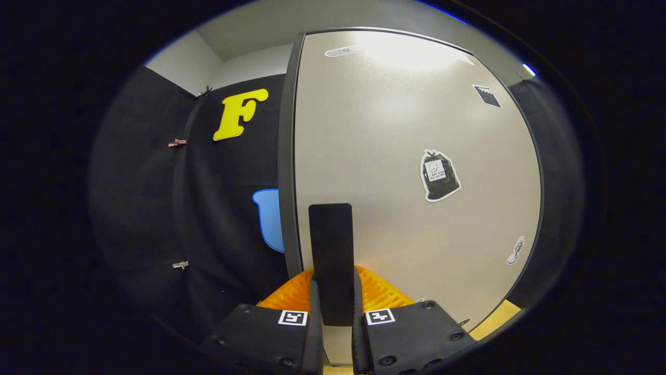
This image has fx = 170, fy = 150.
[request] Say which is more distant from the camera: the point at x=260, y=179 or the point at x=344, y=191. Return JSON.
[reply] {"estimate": "point at x=260, y=179"}
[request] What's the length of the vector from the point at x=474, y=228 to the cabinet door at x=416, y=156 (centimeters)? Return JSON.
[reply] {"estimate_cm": 14.2}
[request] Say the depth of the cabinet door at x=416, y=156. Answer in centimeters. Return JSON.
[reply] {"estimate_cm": 16.3}
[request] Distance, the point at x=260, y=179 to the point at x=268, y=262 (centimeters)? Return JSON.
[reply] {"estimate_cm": 37.7}
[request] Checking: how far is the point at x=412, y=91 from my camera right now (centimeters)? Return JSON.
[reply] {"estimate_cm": 16.7}
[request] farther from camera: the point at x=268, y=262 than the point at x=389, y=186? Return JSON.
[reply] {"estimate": true}
